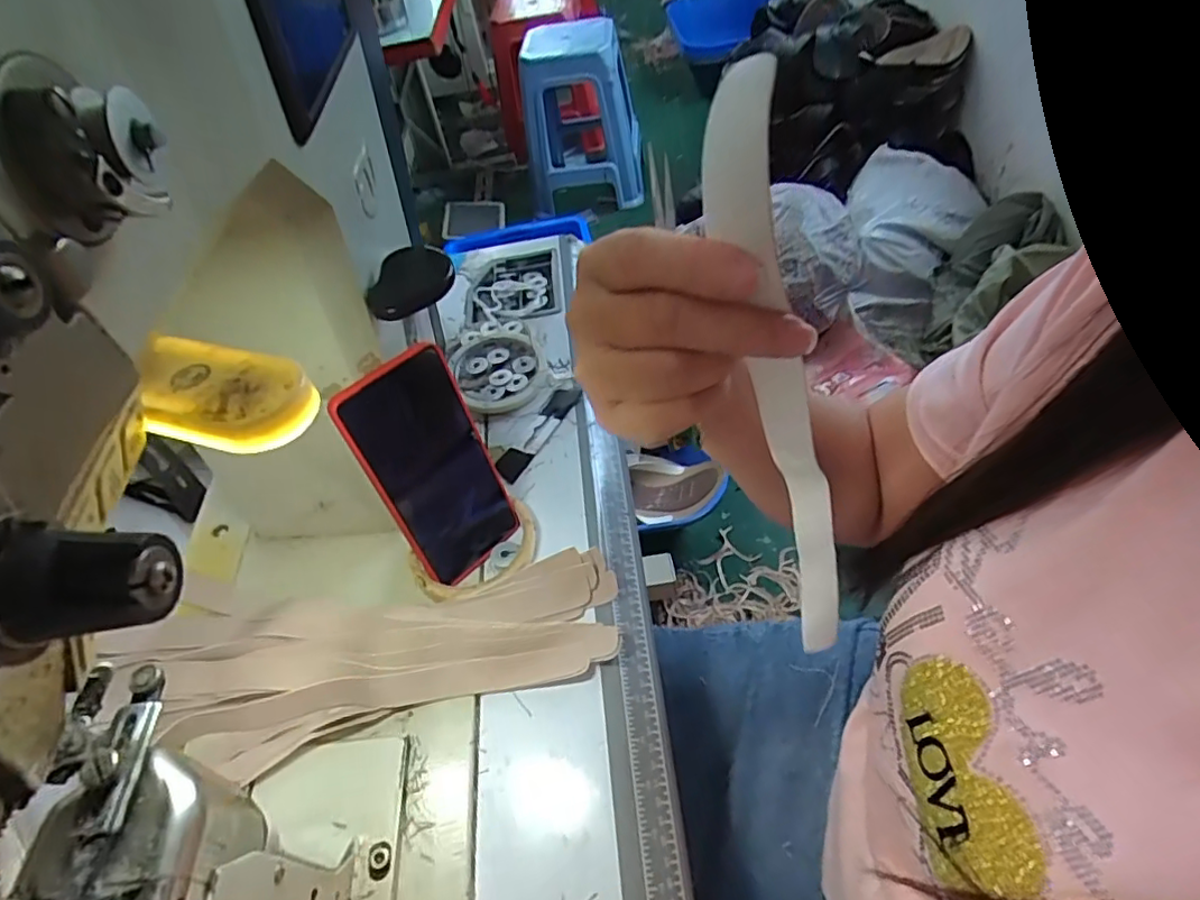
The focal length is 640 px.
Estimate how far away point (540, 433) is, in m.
0.555
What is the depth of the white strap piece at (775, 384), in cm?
27.5
